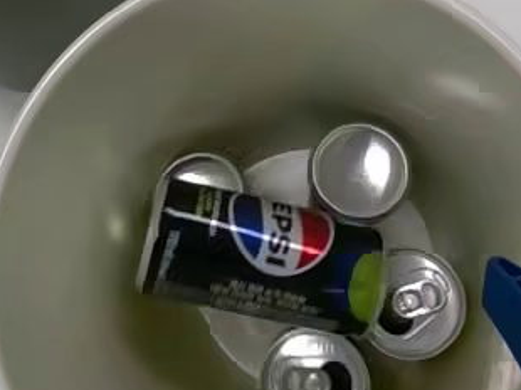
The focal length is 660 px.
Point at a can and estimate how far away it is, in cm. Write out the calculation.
Position in the image: (249, 254)
Edges: (146, 233), (383, 283)
Span in pixels = √((383 − 146)² + (283 − 233)²) = 242 px
Actual span ≈ 11.3 cm
Distance from the camera = focal length × actual span / span in pixels = 660 × 11.3 / 242 = 30.8 cm
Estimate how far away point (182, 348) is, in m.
0.34
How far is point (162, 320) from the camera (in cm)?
34.3
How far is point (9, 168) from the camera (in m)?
0.24
